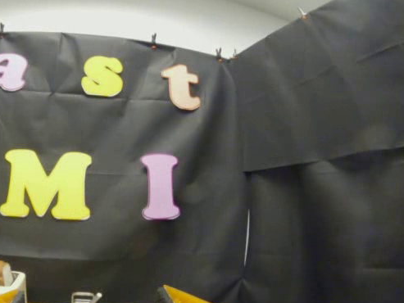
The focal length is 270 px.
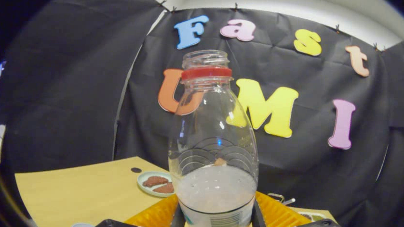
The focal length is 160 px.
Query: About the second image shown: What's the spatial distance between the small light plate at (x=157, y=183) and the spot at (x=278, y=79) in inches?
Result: 33.4
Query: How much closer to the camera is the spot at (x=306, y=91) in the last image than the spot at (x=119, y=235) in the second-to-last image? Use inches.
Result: 8.0
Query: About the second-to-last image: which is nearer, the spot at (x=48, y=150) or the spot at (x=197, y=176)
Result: spot at (x=48, y=150)
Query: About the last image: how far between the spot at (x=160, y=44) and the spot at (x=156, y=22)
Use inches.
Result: 17.1
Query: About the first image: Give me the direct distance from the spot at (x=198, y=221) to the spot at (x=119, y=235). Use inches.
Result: 13.5
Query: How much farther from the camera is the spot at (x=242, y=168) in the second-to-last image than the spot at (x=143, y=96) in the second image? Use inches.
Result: 7.8
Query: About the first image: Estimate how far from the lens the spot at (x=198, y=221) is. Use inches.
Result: 43.2
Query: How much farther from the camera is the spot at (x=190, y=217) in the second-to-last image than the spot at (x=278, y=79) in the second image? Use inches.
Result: 11.7
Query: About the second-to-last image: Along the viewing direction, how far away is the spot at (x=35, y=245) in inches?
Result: 30.0
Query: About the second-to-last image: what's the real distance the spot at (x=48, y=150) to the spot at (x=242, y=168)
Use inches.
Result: 34.3
